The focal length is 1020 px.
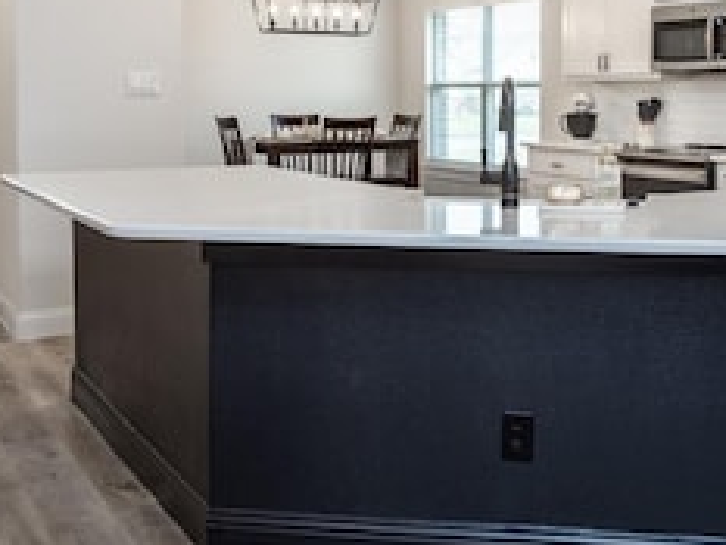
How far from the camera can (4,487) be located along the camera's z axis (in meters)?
3.43

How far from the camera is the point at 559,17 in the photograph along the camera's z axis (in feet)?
23.4

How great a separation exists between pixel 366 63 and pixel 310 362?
23.3 ft

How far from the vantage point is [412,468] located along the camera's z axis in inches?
105

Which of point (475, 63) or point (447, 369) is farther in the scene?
point (475, 63)

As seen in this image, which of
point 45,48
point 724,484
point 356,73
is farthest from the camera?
point 356,73

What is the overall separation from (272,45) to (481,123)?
204cm

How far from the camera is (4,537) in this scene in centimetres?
306

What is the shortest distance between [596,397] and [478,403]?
292 millimetres

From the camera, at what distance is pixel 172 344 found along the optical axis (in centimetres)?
310

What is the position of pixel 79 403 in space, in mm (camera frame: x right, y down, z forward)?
(-1008, 455, 4156)

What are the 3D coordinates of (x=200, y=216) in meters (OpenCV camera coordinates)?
(-0.37, -0.14, 2.54)

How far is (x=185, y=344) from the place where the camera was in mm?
2981

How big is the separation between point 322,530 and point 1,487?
1184mm

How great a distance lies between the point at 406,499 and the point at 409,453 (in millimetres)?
118

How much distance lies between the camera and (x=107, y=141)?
207 inches

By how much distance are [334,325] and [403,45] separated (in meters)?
7.06

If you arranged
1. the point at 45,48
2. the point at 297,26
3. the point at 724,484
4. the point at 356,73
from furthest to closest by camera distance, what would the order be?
the point at 356,73, the point at 297,26, the point at 45,48, the point at 724,484

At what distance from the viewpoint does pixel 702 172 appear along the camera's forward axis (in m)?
5.02

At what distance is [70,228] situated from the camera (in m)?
5.22

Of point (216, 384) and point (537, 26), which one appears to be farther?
point (537, 26)

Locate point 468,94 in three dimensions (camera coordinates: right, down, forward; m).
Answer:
(0.90, -1.51, 8.57)

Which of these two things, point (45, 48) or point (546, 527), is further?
point (45, 48)
